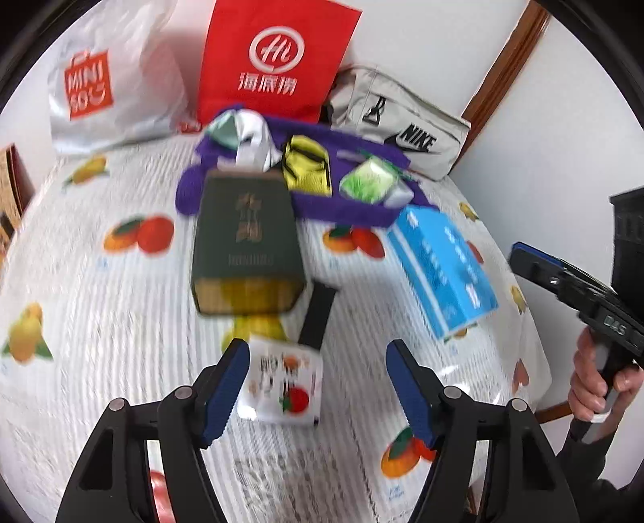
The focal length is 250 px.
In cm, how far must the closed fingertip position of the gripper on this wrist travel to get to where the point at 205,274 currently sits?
8.1

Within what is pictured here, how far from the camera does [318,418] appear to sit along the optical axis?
0.174 metres

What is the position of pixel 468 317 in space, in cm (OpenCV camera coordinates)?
(15.3, 3.8, 21.7)

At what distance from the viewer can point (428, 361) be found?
0.235 meters

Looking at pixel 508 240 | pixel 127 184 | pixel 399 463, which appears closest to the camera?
pixel 399 463

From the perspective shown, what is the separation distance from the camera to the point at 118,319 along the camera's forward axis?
0.513 feet

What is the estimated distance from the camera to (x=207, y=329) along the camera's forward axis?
18.4 cm

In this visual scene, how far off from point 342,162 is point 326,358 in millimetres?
322

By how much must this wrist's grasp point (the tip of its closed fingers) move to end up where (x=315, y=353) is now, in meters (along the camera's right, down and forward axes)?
(-0.002, 0.027, 0.073)

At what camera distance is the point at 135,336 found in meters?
0.156

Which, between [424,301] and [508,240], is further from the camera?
[508,240]

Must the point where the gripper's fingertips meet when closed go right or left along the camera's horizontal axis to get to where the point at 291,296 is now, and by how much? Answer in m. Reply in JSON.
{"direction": "left", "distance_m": 0.020}

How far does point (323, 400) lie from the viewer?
18.4cm

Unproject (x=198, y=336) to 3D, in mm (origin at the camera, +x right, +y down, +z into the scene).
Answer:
(-96, 45, 178)

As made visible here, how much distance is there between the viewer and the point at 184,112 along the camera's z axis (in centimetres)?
30.0

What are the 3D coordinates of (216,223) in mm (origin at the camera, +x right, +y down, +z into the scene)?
(-73, -40, 165)

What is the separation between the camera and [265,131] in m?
0.279

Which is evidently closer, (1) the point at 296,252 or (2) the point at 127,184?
(1) the point at 296,252

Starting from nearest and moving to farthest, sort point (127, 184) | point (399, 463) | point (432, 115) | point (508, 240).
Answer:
point (399, 463)
point (127, 184)
point (432, 115)
point (508, 240)

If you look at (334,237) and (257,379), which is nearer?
(257,379)

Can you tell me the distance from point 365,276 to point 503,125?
27.40 inches

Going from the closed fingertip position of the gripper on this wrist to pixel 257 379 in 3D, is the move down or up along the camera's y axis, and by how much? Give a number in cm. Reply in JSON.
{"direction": "down", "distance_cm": 4.1}

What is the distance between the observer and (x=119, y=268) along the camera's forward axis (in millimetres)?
177

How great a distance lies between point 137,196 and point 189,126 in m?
0.186

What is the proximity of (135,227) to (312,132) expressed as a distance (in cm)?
32.1

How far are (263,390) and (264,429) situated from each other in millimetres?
31
